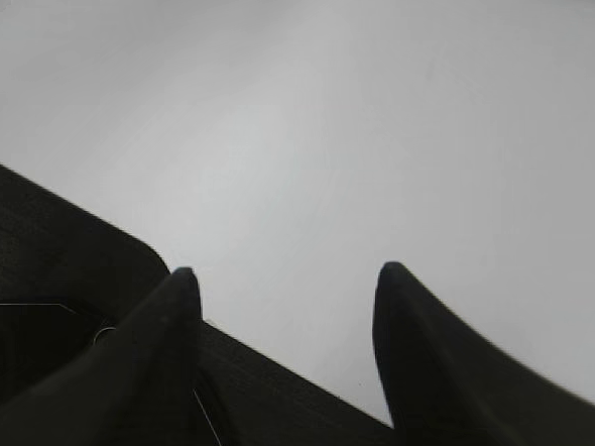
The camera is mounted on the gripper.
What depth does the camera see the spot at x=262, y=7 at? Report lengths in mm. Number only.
372
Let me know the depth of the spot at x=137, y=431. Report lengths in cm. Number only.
7
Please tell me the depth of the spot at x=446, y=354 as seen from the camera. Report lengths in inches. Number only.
3
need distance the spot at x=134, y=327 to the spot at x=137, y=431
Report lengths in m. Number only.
0.02
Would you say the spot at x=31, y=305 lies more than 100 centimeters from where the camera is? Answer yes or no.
No
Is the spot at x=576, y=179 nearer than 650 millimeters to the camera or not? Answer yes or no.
Yes
